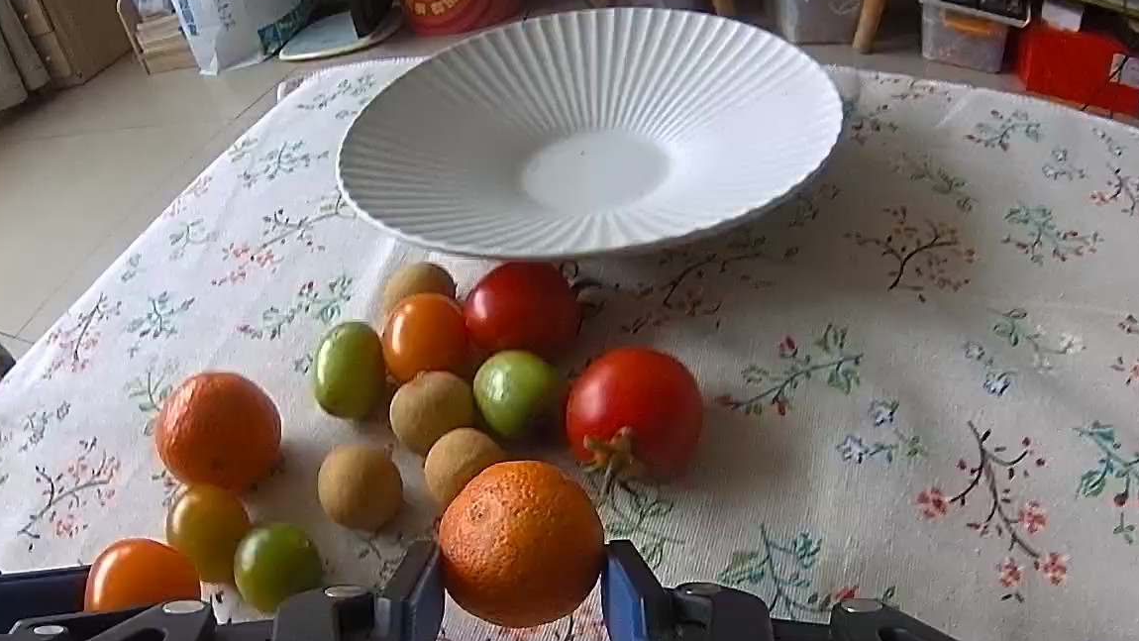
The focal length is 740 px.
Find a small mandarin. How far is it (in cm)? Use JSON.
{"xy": [523, 543], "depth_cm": 13.4}
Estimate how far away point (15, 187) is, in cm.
133.6
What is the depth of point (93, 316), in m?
0.334
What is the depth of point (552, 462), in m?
0.224
